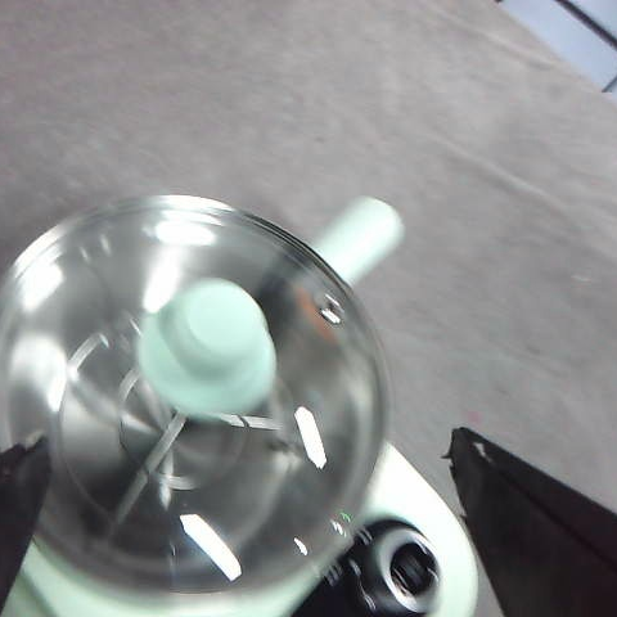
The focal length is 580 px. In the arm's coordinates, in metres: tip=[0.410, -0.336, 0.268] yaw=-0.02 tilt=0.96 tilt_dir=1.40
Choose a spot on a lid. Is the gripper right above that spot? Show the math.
Lid: at (194, 363)
Going straight down, the gripper lands at: (193, 553)
Error right in the image ≈ -0.009 m
Error up in the image ≈ 0.049 m
Image right, in the arm's axes = (cos(yaw), sin(yaw)) = (cos(-0.02), sin(-0.02)) = (1.000, -0.020)
Image up, in the arm's axes = (-sin(yaw), cos(yaw)) = (0.020, 1.000)
Move = error right × image right + error up × image up = -0.009 × (1.000, -0.020) + 0.049 × (0.020, 1.000) = (-0.008, 0.049) m
Target = tip + move = (0.410, -0.336) + (-0.008, 0.049) = (0.402, -0.287) m
Distance to move = √((-0.008)² + 0.049²) = 0.050 m
Lined up (within 0.02 m)? 0.050 ≥ 0.02, so no
